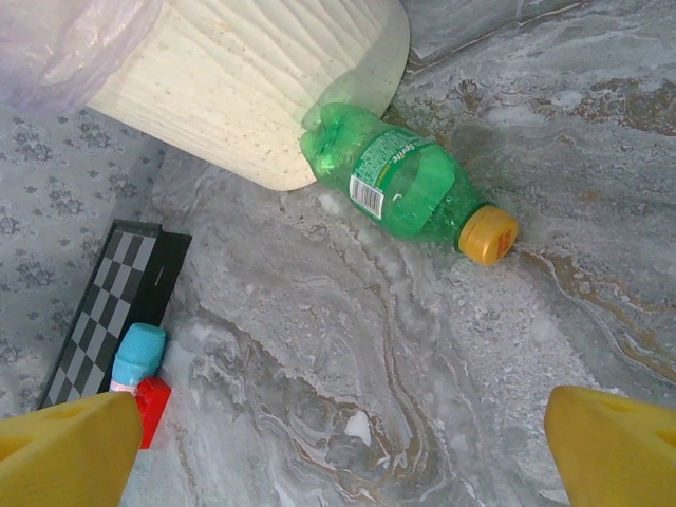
[INFO] the point at [419, 393] depth value (centimetres): 24.0
[INFO] camera depth of the point at [601, 286] (centimetres): 19.5
[INFO] viewer distance to the point at [194, 187] (centimetres): 55.4
[INFO] which nearer the point at [42, 237] or the point at [423, 83]: point at [423, 83]
[INFO] sensor-to-point at [499, 70] distance (centimetres): 27.8
[INFO] the point at [499, 70] to the point at [419, 393] dist (centimetres): 21.9
[INFO] Euclidean the point at [302, 118]–the point at [423, 83] (centimetres): 10.0
